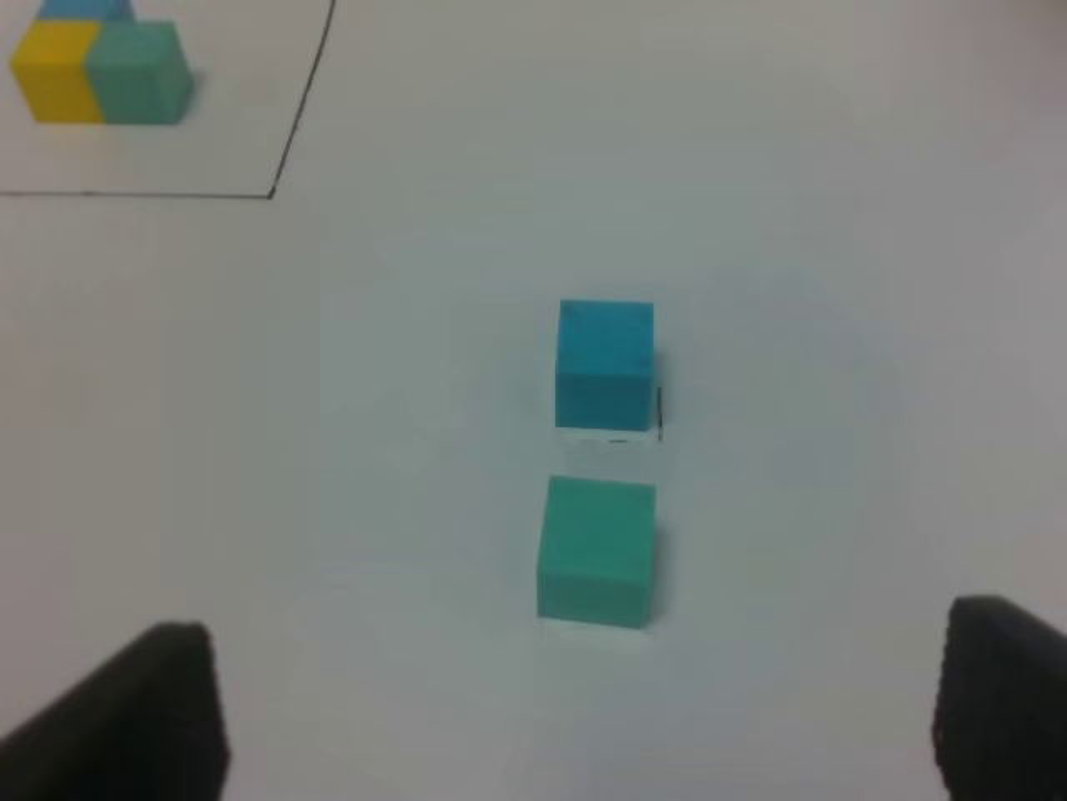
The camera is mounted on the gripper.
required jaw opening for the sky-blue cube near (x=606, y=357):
3.9 cm
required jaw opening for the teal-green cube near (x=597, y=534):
4.1 cm
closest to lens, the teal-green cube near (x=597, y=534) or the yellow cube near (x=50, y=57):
The teal-green cube
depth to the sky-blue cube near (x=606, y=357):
41.8 cm
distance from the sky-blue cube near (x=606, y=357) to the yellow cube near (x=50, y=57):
35.1 cm
